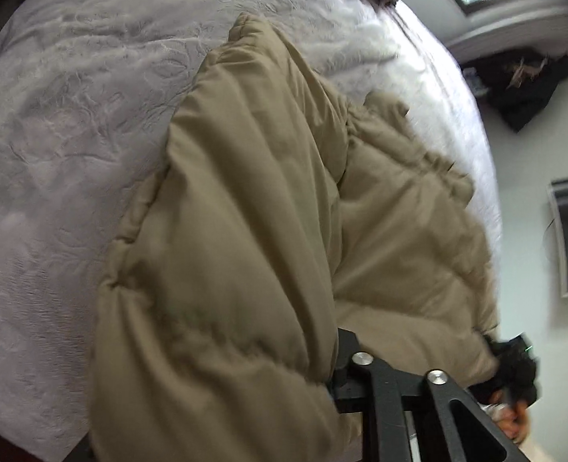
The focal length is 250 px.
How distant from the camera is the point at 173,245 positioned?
69mm

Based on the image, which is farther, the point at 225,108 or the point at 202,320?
the point at 225,108

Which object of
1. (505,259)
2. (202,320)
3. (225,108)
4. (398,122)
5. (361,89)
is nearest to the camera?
(202,320)

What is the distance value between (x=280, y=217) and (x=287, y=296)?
0.085ft

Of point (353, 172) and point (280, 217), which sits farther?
point (353, 172)

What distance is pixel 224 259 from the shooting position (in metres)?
0.069

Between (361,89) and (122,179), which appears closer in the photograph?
(122,179)

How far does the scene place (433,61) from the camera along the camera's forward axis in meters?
0.679

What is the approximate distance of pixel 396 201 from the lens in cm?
17.3

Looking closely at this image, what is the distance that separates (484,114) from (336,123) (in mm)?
2299

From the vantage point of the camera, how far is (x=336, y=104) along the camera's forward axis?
16.7 cm

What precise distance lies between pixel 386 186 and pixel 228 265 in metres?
0.144

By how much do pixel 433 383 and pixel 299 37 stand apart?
405 millimetres

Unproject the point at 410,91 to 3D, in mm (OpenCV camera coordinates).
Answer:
(274, -316, 435)

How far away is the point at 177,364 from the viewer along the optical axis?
60 mm

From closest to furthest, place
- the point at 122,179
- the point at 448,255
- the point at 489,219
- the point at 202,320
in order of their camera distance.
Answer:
the point at 202,320 < the point at 122,179 < the point at 448,255 < the point at 489,219

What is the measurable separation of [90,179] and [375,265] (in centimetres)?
21.1

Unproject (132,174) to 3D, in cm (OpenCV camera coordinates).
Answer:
(-10.6, -4.1, 14.7)

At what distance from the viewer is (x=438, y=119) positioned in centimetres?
49.9

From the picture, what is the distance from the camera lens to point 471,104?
32.99 inches

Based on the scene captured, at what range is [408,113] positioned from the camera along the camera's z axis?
0.399m

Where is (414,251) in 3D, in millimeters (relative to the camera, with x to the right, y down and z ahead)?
(103, 15, 175)

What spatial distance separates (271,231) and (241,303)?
0.083 ft
